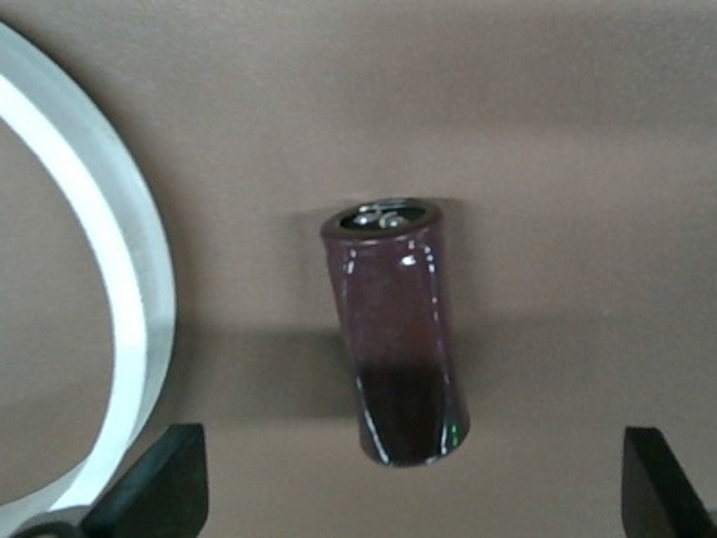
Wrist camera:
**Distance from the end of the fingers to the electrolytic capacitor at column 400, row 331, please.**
Approximately 3.1 cm

